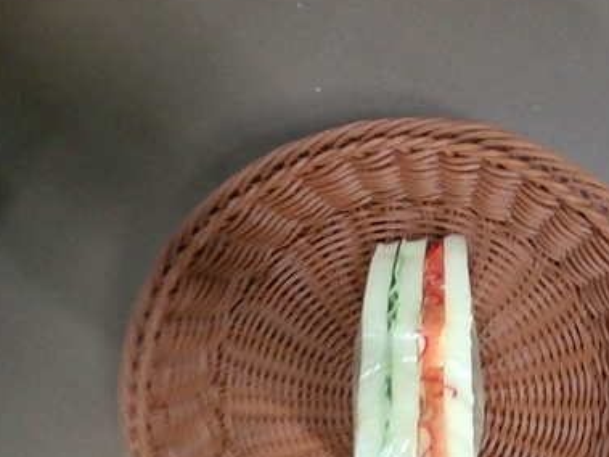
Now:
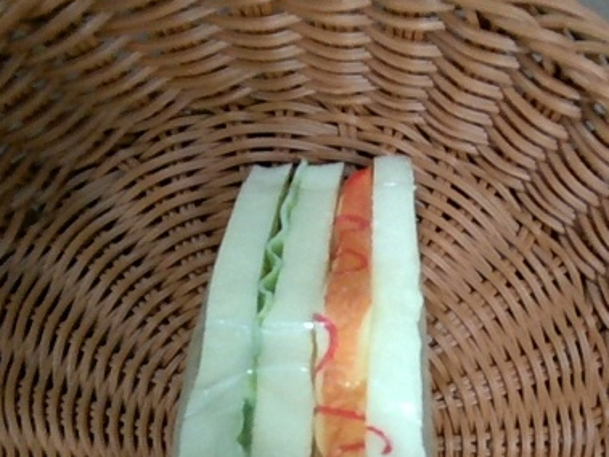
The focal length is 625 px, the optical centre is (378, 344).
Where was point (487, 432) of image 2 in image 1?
[524, 384]
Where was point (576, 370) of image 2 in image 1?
[576, 343]
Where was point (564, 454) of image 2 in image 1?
[573, 395]
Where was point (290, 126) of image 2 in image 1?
[394, 215]
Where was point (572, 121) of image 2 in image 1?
[555, 207]
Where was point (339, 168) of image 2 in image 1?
[425, 242]
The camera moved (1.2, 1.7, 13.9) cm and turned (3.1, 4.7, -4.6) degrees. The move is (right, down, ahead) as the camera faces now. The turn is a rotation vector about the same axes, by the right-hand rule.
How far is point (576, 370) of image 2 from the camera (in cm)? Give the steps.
In image 1: (576, 343)
Lens distortion: small
Corrected for the turn = (576, 343) rotated by (-3.1, -4.7, 4.6) degrees = (519, 390)
Disparity in x = 519 - 576 = -57 px
Pixels from centre = 519 - 378 = 141 px
Depth = (focal length * move right - pixels from centre * move ahead) / disparity = (625 * 1.2 - 141 * 13.9) / (-57) = (750 - 1959.9) / (-57) = -1209.9 / (-57) = 21.2 cm
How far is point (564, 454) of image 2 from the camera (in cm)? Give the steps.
In image 1: (573, 395)
Lens distortion: small
Corrected for the turn = (573, 395) rotated by (-3.1, -4.7, 4.6) degrees = (513, 441)
Disparity in x = 513 - 564 = -51 px
Pixels from centre = 513 - 378 = 135 px
Depth = (focal length * move right - pixels from centre * move ahead) / disparity = (625 * 1.2 - 135 * 13.9) / (-51) = (750 - 1876.5) / (-51) = -1126.5 / (-51) = 22.1 cm
